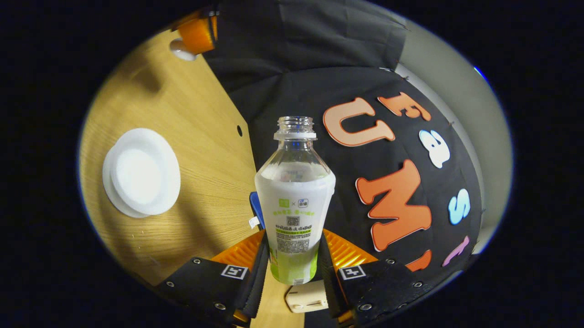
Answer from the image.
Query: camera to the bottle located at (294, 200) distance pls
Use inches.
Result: 3.3 inches
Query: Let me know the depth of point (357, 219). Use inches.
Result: 16.6 inches
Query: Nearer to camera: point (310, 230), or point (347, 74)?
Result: point (310, 230)
